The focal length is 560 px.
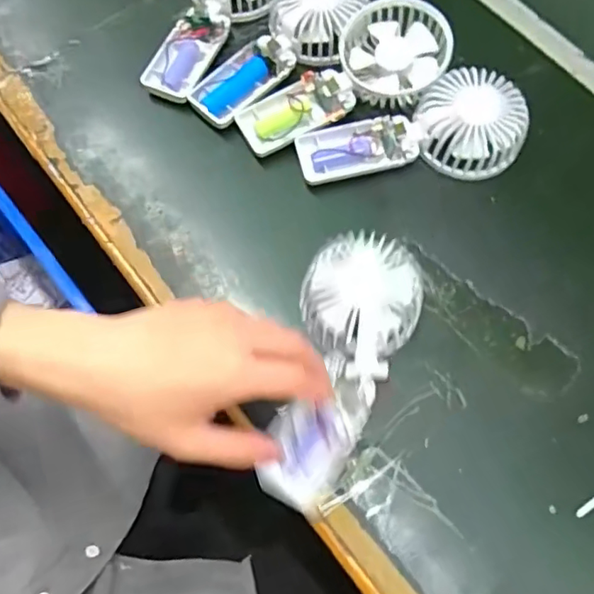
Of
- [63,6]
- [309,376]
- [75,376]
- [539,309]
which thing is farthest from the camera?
[63,6]

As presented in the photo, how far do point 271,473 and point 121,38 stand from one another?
0.415 meters

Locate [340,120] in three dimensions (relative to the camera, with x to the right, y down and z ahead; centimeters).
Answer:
(3.6, -14.6, 47.4)

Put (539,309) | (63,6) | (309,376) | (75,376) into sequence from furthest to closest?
(63,6)
(539,309)
(309,376)
(75,376)

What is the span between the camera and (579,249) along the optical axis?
434mm

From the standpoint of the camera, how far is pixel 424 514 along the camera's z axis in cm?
37.2

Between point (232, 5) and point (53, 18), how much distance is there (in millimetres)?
173

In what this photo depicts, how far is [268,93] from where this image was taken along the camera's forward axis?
489 millimetres

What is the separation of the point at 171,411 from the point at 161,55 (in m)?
0.340

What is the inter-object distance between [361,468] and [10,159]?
3.717 feet

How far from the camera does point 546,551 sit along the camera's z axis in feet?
1.189

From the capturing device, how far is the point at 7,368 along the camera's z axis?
0.976ft

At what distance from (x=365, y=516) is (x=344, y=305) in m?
0.144

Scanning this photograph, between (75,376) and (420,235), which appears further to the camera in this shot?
(420,235)

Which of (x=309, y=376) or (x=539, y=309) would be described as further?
(x=539, y=309)

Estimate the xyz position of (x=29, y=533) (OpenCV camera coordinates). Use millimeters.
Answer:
(-192, 170, 390)

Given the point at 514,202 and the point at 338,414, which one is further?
the point at 514,202

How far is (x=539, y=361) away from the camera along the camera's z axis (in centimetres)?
41.1

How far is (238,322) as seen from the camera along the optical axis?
33.0 centimetres

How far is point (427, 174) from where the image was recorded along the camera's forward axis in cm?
46.1

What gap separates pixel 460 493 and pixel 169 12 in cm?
47.7

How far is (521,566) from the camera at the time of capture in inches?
14.09

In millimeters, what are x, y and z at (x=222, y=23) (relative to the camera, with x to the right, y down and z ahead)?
(-67, -243, 514)
